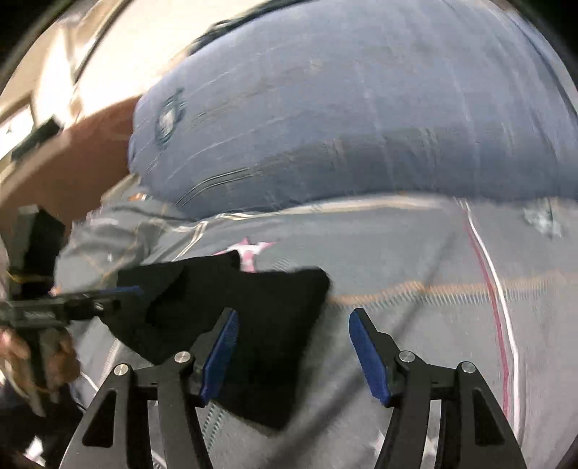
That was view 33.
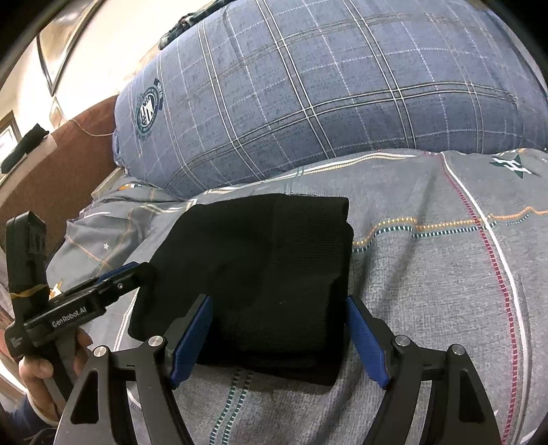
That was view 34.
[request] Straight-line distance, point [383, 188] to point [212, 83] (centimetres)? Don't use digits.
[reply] thirty-nine centimetres
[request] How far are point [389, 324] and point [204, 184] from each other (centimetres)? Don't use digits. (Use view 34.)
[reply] forty-eight centimetres
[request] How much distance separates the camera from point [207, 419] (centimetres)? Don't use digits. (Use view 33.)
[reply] thirteen centimetres
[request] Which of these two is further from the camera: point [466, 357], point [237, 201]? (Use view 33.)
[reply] point [237, 201]
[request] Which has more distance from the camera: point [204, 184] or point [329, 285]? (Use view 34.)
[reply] point [204, 184]
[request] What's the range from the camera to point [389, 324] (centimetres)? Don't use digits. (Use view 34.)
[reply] eleven centimetres
